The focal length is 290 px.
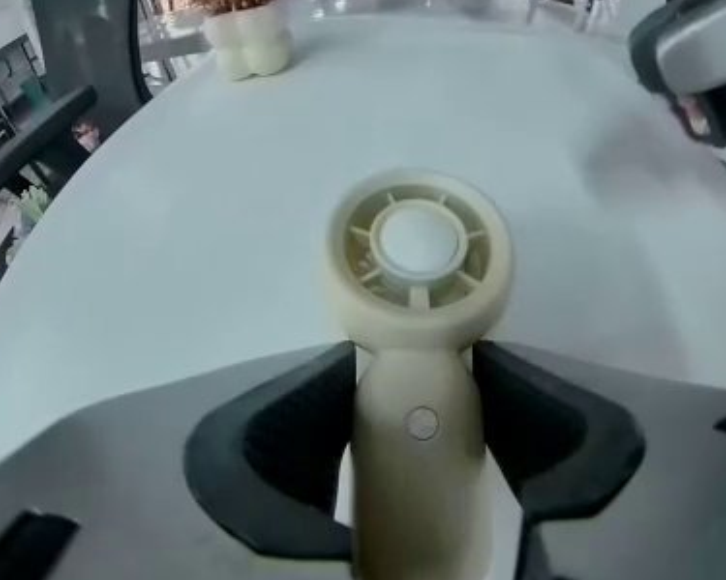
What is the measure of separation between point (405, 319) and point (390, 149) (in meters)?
0.15

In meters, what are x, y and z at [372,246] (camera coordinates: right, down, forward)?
(0.003, -0.014, 0.095)

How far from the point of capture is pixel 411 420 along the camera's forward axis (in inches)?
3.31

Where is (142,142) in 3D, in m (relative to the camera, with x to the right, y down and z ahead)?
(-0.228, -0.130, 0.237)

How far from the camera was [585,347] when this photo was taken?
11.2 centimetres

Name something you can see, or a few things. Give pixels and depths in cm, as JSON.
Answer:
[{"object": "small cream hand-held fan", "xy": [417, 254], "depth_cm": 9.2}]

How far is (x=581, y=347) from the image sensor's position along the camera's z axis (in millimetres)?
113

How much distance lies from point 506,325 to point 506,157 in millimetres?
121

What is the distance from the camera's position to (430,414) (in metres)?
0.08

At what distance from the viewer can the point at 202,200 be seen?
0.608 feet

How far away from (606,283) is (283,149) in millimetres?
229

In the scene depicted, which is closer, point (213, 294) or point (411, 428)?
point (411, 428)

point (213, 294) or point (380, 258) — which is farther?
point (213, 294)

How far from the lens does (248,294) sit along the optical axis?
0.15m

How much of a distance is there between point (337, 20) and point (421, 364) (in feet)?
2.01

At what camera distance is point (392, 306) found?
89 millimetres

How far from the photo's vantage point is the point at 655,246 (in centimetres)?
12.1

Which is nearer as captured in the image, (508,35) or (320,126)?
(320,126)
